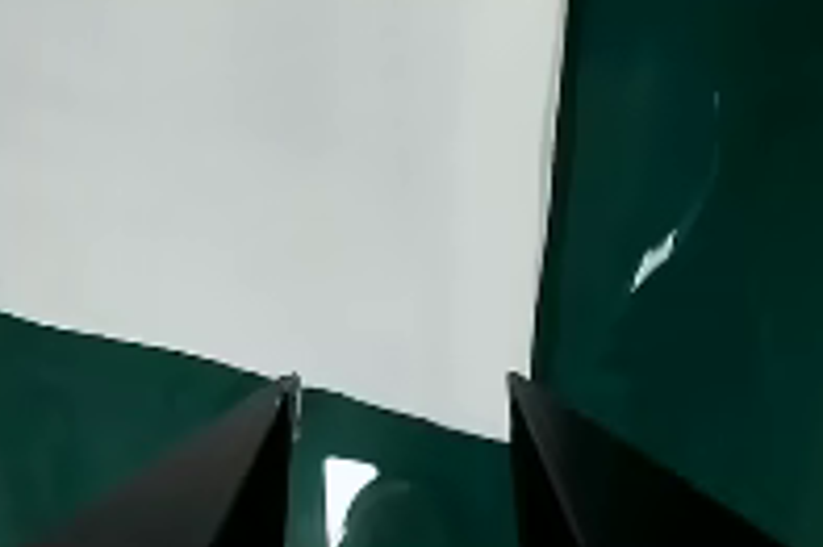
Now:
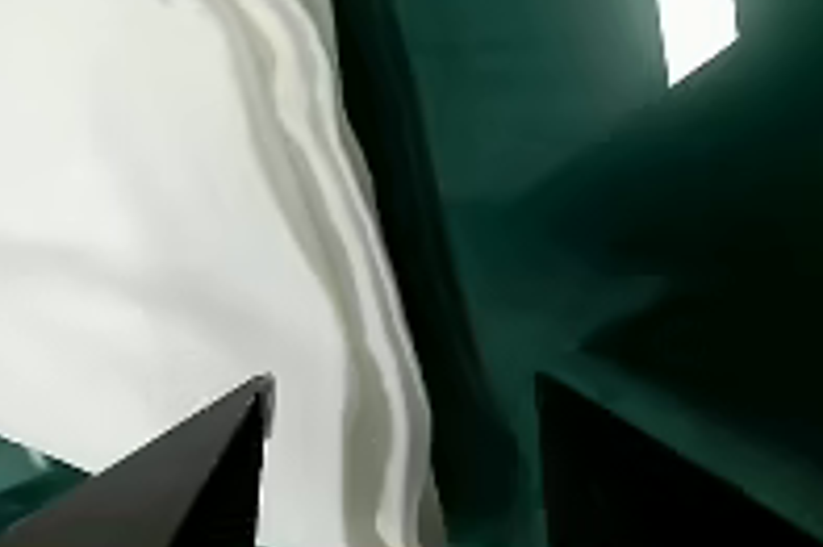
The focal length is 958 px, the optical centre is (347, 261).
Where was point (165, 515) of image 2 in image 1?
on the gripper
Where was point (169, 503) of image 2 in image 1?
on the gripper
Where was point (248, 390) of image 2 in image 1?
on the gripper
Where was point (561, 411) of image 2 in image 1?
on the gripper
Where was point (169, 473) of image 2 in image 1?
on the gripper
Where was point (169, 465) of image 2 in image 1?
on the gripper
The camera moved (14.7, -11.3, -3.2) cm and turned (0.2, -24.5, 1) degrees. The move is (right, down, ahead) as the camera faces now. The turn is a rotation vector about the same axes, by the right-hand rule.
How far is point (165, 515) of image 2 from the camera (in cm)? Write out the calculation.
Match in image 1: it moves with the camera, so can't triangulate
Estimated depth ~ 11.6 cm
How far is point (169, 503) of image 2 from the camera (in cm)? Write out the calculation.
Match in image 1: it moves with the camera, so can't triangulate
Estimated depth ~ 11.8 cm
